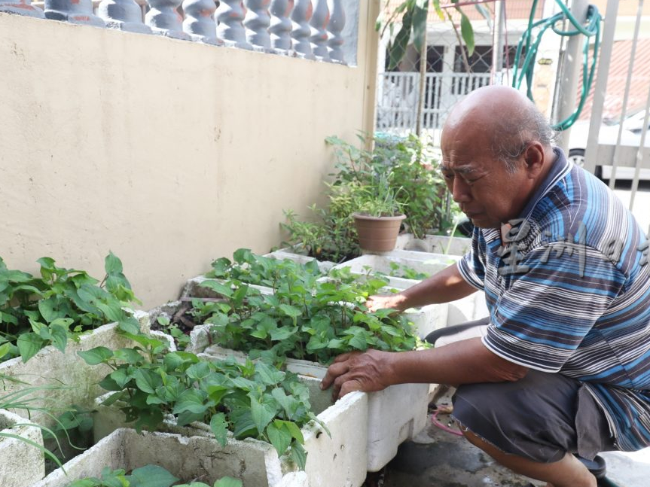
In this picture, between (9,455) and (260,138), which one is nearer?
(9,455)

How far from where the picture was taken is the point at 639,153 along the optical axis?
12.7 ft

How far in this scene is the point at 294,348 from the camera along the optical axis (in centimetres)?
235

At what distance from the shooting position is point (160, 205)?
2.87 metres

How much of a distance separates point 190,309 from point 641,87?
13.5 metres

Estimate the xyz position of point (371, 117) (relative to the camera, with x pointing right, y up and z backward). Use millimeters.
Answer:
(392, 1066, -5025)

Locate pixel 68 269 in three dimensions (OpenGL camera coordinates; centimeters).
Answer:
(-103, -11, -237)

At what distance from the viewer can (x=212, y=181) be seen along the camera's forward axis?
10.5 feet

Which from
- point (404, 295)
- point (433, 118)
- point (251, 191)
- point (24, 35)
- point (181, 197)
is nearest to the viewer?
point (24, 35)

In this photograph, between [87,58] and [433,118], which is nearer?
[87,58]

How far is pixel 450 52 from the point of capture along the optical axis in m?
13.7

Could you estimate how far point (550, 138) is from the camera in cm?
187

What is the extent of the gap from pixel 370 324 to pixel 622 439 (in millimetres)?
911

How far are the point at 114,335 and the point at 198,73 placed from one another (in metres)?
1.48

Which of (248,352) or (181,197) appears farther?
(181,197)

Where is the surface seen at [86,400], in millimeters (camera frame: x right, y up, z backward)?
(-835, -549, -2073)

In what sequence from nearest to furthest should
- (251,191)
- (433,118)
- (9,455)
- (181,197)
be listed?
(9,455) < (181,197) < (251,191) < (433,118)

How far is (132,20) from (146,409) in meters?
1.74

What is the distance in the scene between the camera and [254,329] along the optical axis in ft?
7.45

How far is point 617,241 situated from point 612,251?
44 millimetres

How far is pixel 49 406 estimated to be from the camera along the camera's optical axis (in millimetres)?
1910

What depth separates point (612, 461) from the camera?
2522mm

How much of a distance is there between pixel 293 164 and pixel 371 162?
0.83 meters
